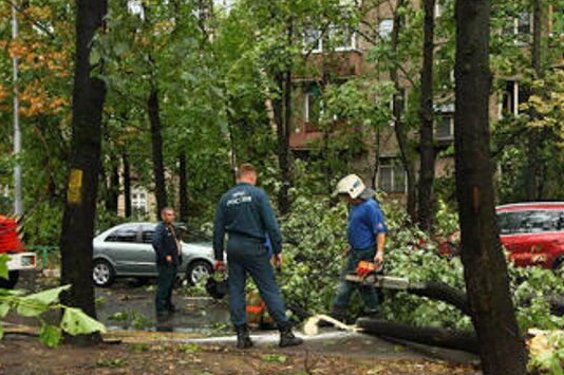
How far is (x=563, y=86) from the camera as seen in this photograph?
59.2 feet

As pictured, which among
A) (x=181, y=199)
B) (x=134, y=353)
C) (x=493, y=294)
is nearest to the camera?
(x=493, y=294)

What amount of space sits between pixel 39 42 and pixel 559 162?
16.3 meters

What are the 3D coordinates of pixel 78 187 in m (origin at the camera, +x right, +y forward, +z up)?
(-1.98, 7.66, 0.00)

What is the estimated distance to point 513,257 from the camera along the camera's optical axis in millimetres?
12826

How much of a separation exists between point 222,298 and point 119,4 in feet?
22.0

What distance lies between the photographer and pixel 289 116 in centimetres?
2500

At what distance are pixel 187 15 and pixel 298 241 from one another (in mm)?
4543

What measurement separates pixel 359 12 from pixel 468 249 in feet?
53.7

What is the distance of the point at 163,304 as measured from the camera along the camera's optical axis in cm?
1255

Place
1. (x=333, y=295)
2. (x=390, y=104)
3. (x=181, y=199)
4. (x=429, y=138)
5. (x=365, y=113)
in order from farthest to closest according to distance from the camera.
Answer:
(x=181, y=199) > (x=390, y=104) > (x=365, y=113) > (x=429, y=138) > (x=333, y=295)

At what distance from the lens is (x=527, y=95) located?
21487mm

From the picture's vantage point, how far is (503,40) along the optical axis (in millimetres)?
21357

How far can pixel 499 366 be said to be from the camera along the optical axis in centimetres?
590

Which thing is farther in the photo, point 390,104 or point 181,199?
point 181,199

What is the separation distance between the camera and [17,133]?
23.2 metres

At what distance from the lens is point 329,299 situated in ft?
33.1

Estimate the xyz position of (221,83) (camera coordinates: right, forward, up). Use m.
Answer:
(-0.56, 7.21, 0.96)

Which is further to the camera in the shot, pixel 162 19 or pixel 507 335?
pixel 162 19

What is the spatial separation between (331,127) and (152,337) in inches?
830

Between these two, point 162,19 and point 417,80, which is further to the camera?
point 417,80

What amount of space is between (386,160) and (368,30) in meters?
6.64

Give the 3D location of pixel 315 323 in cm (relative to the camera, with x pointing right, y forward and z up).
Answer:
(39, 901, -161)
